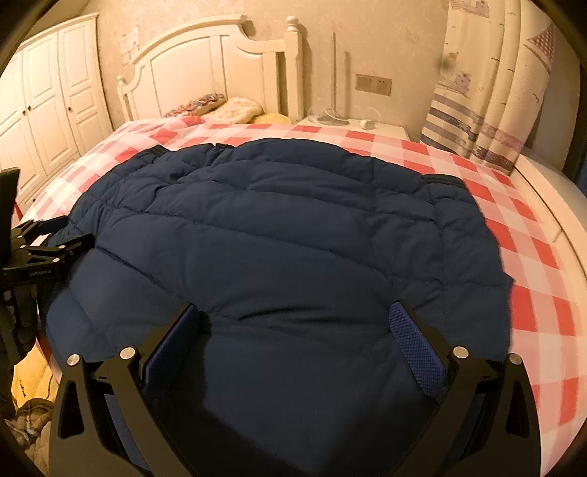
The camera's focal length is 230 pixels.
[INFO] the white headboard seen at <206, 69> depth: 0.961 m
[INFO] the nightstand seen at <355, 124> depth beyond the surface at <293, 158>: 0.717 m
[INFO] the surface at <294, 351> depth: 0.096 m
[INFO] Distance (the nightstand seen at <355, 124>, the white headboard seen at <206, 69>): 0.926 m
